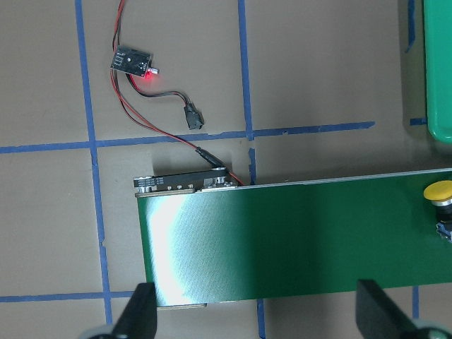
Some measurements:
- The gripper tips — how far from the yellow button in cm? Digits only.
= 35.8
